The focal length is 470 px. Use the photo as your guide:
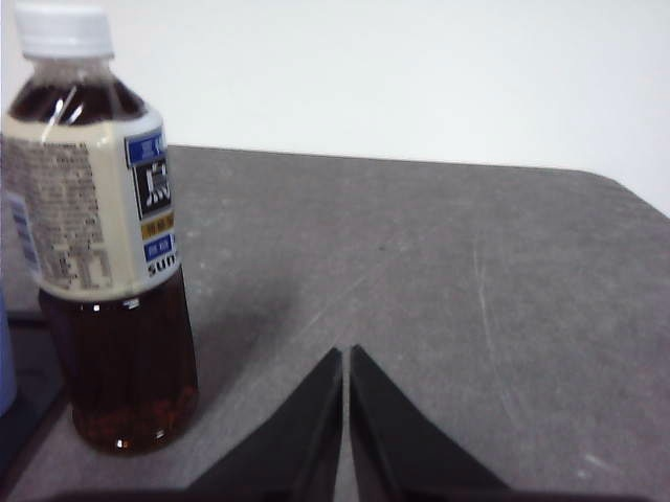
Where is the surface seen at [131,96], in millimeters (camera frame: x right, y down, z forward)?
(-84, -61, 188)

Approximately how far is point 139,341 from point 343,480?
12.4 cm

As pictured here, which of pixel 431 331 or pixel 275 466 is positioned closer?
pixel 275 466

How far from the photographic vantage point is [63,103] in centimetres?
17.0

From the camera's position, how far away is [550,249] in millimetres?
494

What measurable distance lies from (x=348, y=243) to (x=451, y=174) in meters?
0.283

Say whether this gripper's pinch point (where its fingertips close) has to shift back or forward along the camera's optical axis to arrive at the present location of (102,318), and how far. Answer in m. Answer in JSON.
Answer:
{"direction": "forward", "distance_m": 0.080}

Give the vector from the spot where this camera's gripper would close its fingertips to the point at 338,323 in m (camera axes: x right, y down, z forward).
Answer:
(-0.005, 0.026, 0.232)

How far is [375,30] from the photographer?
624 mm

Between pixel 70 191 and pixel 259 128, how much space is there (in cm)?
53.9

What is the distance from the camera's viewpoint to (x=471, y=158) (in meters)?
0.711

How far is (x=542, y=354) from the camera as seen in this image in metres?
0.343

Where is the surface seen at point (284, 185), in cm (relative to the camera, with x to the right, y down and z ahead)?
(-7.4, -8.1, 59.3)

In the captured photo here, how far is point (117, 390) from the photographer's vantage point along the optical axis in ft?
0.742

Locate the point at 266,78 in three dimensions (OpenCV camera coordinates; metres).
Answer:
(-0.106, -0.236, 0.654)

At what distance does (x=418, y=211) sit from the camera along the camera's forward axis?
55.6 centimetres

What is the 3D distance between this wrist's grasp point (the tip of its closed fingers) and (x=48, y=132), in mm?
135

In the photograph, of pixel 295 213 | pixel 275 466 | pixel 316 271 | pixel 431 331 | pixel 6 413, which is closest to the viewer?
pixel 275 466

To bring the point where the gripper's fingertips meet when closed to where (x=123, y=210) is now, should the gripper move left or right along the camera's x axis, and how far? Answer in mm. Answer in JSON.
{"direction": "left", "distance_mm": 87}

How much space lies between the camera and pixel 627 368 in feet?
1.100

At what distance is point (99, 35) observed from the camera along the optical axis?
0.568ft

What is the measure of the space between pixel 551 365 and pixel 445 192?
1.062ft

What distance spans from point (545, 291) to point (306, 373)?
23.6cm

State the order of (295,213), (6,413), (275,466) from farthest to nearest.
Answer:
(295,213)
(6,413)
(275,466)

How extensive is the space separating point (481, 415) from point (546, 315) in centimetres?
13.7

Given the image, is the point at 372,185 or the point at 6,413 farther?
the point at 372,185

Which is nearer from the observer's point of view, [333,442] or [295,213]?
[333,442]
